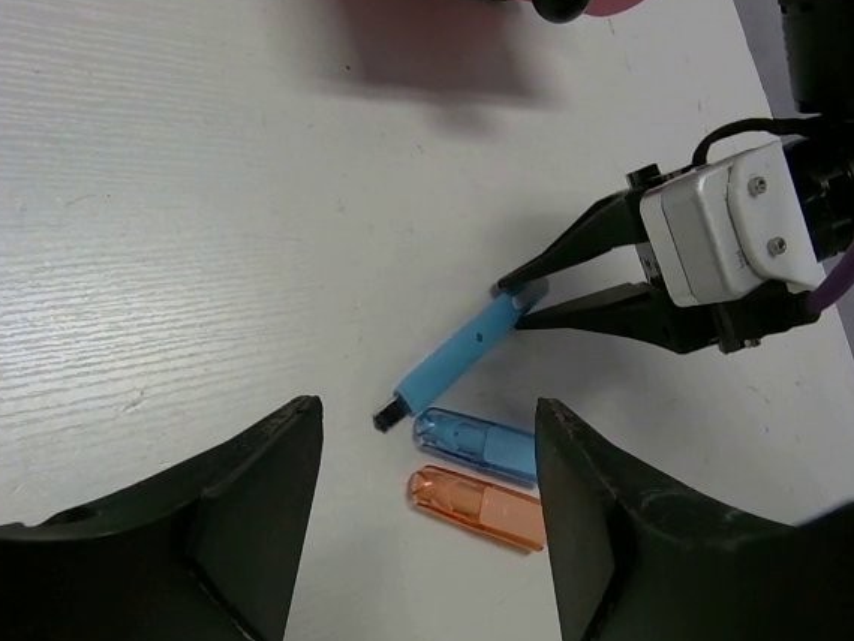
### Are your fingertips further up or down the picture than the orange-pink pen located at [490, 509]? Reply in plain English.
The fingertips are further up in the picture.

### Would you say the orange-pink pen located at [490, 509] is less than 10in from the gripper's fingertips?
Yes.

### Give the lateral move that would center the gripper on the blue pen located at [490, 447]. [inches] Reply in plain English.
1.1in to the right, more or less.

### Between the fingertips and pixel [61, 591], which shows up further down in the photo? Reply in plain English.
In the photo, pixel [61, 591] appears further down.

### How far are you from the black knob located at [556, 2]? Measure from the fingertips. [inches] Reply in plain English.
The fingertips are 9.3in from the black knob located at [556, 2].

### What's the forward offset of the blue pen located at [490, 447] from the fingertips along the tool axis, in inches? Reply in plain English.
About 2.7in along the axis.

